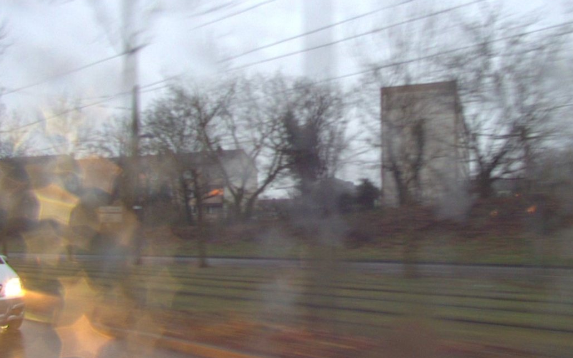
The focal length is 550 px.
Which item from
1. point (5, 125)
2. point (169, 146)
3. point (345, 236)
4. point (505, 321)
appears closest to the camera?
point (505, 321)

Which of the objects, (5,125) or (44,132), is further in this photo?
(5,125)

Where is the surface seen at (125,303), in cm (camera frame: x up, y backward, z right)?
(-242, -1099, -318)

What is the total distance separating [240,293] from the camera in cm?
1276

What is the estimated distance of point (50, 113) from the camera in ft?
97.1

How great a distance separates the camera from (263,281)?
16.4 metres

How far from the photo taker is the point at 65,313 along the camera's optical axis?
9.44m

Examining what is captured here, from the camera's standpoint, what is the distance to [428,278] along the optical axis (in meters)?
16.4

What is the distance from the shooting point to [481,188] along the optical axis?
3051 cm

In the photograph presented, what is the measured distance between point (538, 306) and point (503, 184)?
72.9ft

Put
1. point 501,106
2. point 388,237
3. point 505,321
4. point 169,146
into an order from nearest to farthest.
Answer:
1. point 505,321
2. point 501,106
3. point 388,237
4. point 169,146

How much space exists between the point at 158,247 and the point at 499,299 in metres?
35.2

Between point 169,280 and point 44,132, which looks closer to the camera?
point 169,280

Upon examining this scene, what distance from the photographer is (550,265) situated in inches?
827

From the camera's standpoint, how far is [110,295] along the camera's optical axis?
12.8 meters

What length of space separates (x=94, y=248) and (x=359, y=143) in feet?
82.3

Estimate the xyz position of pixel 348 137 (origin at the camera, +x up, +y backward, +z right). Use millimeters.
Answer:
(2326, -33026, 3736)

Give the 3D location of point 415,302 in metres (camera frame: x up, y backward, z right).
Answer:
(-2.31, -10.43, 2.48)

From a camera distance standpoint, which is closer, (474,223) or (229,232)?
(474,223)

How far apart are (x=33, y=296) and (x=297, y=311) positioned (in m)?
6.50

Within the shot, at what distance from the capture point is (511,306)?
32.1 feet

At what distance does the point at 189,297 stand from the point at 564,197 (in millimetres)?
21372

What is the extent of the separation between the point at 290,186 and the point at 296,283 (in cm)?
2503
